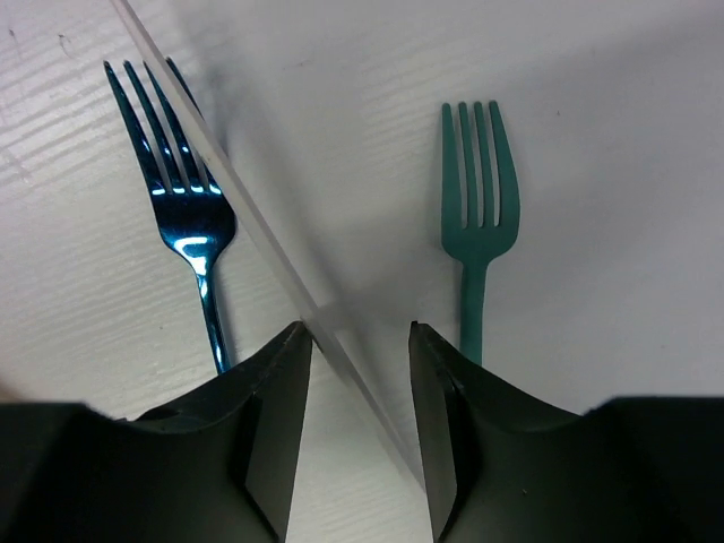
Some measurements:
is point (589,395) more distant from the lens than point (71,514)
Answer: yes
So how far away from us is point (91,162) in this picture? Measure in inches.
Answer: ~5.1in
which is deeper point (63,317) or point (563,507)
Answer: point (63,317)
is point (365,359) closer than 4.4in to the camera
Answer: no
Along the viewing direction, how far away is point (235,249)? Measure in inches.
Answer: ~5.5in
